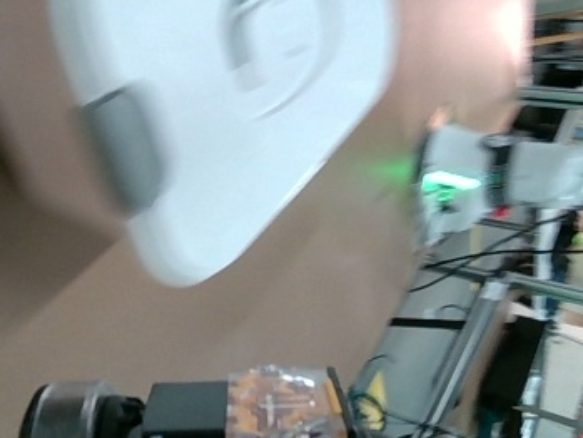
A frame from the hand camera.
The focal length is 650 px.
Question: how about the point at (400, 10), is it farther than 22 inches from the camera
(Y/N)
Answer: Y

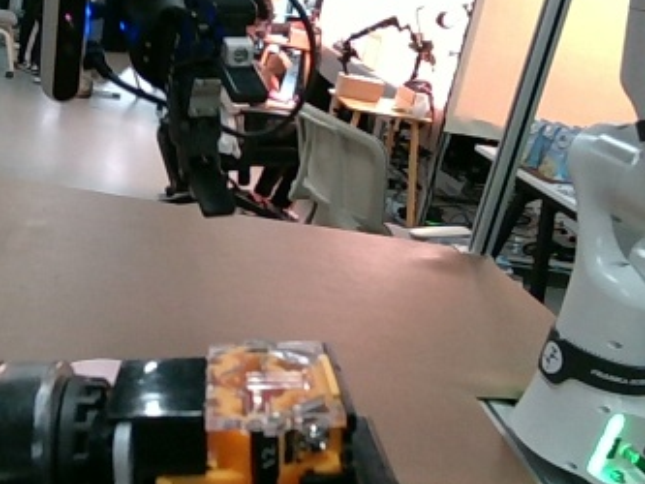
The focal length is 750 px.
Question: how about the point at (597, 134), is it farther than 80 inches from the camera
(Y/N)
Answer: N

